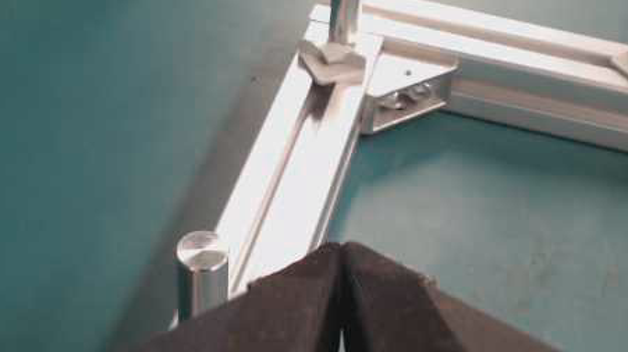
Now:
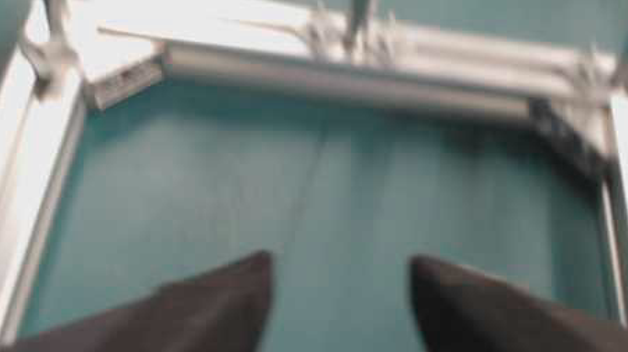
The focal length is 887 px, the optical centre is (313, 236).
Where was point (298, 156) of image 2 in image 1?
[613, 212]
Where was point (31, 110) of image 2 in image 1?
[305, 122]
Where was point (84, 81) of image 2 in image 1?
[365, 96]
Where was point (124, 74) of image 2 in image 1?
[404, 98]
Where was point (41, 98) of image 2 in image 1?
[317, 109]
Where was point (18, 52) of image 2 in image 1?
[296, 60]
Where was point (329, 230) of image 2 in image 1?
out of view
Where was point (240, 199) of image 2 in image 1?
[543, 254]
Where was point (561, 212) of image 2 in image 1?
out of view
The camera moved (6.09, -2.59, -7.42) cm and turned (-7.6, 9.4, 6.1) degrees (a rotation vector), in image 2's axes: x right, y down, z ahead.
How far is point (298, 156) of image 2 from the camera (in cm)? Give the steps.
In image 1: (613, 212)
Lens distortion: small
With the camera's turn undone = (613, 212) rotated by (7.6, -9.4, -6.1) degrees = (451, 73)
Shift in x = 451 − 298 = 153 px
Pixels from centre = 451 − 313 = 138 px
Depth = (focal length × move right − pixels from centre × move ahead) / shift = (887 × 6.09 − 138 × (-7.42)) / 153 = (5401.83 − (-1023.96)) / 153 = 6425.79 / 153 = 42.0 cm
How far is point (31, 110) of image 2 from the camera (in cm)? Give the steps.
In image 1: (305, 122)
Lens distortion: small
With the camera's turn undone = (305, 122) rotated by (7.6, -9.4, -6.1) degrees = (137, 6)
Shift in x = 137 − 31 = 106 px
Pixels from centre = 137 − 313 = -176 px
Depth = (focal length × move right − pixels from centre × move ahead) / shift = (887 × 6.09 − (-176) × (-7.42)) / 106 = (5401.83 − 1305.92) / 106 = 4095.91 / 106 = 38.6 cm
